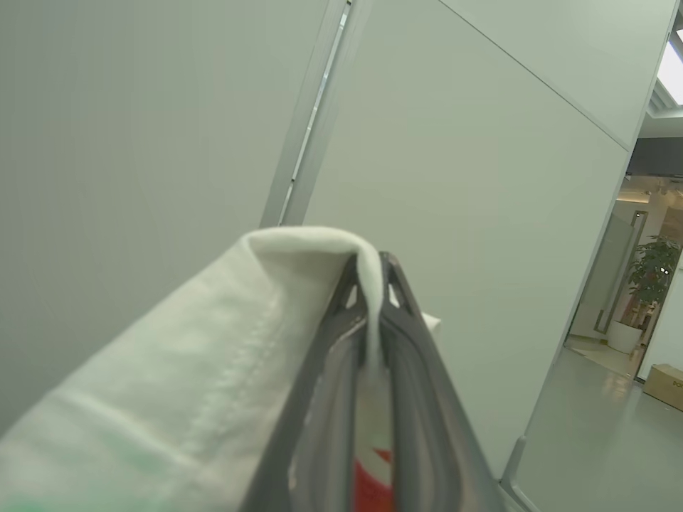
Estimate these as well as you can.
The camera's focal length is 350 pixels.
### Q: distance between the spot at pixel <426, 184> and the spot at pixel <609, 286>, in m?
Around 4.62 meters, point to point.

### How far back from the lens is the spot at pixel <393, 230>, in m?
Its depth is about 0.72 meters.

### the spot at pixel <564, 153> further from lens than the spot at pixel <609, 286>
no

